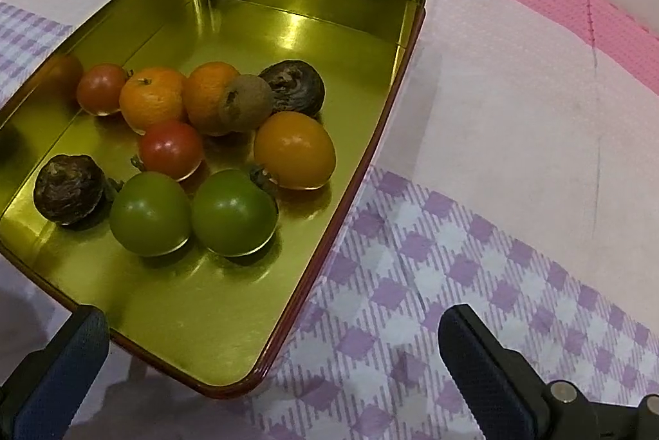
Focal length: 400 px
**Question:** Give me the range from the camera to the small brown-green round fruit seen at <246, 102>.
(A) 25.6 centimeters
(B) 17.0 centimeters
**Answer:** (B)

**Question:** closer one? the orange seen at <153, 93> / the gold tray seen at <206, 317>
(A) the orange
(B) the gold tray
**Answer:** (B)

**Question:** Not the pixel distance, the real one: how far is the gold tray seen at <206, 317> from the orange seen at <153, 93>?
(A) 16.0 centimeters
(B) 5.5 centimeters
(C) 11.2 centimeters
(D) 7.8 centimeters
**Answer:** (C)

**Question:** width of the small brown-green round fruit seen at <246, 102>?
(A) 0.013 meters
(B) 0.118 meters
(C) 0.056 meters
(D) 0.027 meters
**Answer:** (D)

